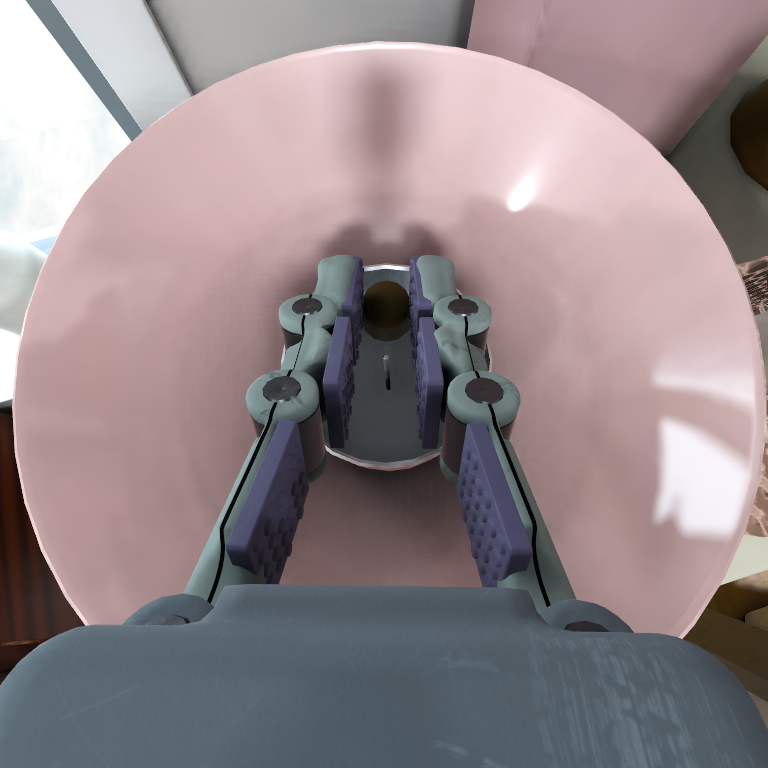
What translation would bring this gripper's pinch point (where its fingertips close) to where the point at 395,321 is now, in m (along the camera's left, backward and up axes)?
(-0.003, -0.014, 0.001)

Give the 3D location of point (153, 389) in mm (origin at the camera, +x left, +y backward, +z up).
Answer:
(87, -177, -2)

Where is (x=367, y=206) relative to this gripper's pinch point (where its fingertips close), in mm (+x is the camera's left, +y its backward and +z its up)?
(8, -67, 58)

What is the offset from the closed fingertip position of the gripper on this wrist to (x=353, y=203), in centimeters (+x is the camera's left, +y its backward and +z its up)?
(1.4, -6.7, 5.9)

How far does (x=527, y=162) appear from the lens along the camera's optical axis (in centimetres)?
17.9

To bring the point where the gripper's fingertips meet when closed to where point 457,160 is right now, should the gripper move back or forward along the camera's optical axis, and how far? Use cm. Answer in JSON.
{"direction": "forward", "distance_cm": 5.0}

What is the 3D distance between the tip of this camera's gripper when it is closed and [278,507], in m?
0.072

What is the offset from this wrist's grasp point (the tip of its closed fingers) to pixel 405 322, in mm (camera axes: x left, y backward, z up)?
(-7, -19, 1)

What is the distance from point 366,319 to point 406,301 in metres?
0.014

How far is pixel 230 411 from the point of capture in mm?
195

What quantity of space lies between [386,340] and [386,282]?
2.5 centimetres

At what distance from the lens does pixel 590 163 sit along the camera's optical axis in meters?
0.167

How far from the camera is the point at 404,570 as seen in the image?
177 mm

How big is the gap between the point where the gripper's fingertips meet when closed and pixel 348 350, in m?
0.028

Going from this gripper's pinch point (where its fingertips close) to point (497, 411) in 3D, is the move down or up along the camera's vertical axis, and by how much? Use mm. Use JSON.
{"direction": "down", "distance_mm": 25}

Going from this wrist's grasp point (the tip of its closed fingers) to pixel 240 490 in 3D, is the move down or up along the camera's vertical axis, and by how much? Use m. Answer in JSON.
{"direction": "down", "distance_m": 0.037}

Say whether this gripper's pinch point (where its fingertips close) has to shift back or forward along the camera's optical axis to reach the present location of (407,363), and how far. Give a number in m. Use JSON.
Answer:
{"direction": "forward", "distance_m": 0.072}

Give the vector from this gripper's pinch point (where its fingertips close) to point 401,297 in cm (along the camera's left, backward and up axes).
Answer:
(-0.5, -1.3, 0.9)

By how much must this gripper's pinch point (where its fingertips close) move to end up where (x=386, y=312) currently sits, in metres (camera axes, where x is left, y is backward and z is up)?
(0.000, -0.012, 0.003)

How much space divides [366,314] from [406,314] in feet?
0.043
